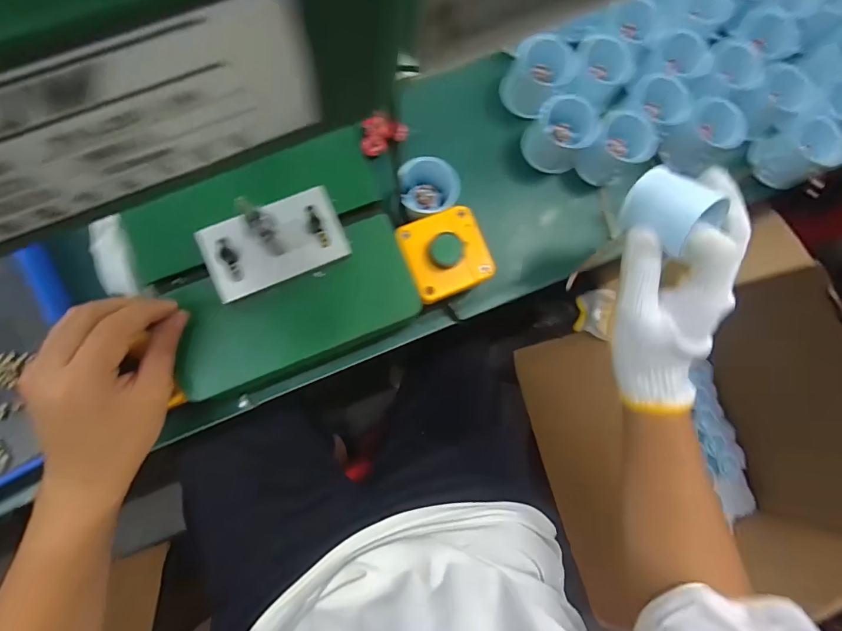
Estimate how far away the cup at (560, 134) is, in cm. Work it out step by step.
Edges: (585, 99), (534, 169)
Actual size ≈ 8.5 cm
Size in the image = √((585 - 534)² + (169 - 99)²) = 87 px
Focal length ≈ 420 px
Distance = focal length × actual size / size in the image = 420 × 8.5 / 87 = 41.0 cm
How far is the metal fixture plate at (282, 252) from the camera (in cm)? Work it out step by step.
Edges: (206, 265), (336, 213)
Actual size ≈ 10.7 cm
Size in the image = √((336 - 206)² + (265 - 213)²) = 140 px
Distance = focal length × actual size / size in the image = 420 × 10.7 / 140 = 32.1 cm
